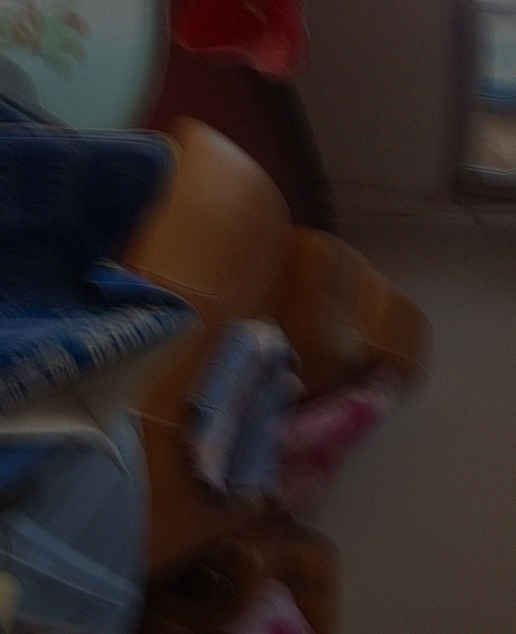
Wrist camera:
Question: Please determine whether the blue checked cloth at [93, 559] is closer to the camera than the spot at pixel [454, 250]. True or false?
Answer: True.

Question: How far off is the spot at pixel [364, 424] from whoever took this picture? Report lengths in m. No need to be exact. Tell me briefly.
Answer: I'd estimate 1.5 metres.

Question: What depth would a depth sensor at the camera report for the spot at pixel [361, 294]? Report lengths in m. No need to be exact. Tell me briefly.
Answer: Close to 1.3 metres.

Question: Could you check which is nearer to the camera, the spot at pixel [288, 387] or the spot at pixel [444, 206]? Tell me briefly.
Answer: Closer: the spot at pixel [288, 387]

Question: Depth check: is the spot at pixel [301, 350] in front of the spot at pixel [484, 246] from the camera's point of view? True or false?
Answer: True.

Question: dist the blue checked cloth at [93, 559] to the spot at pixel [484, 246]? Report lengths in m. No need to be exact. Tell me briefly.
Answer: That's roughly 2.8 metres.

